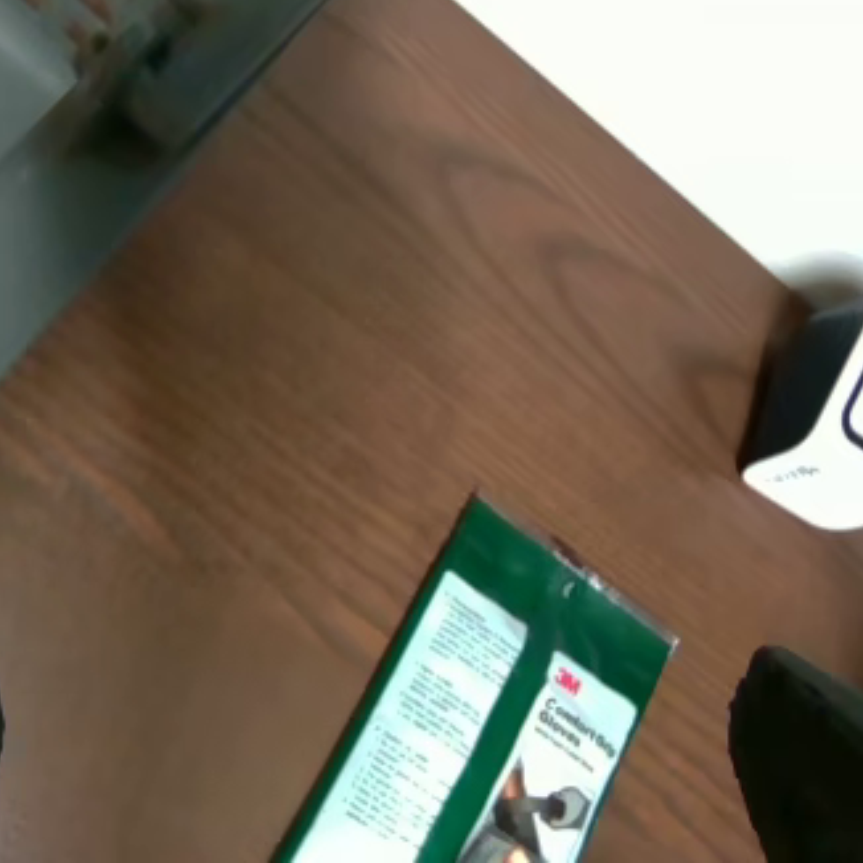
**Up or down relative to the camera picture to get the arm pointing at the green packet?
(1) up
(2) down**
(2)

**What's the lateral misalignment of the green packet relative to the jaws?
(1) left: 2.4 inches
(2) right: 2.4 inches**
(2)

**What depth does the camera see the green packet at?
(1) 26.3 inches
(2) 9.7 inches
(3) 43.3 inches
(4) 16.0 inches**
(4)

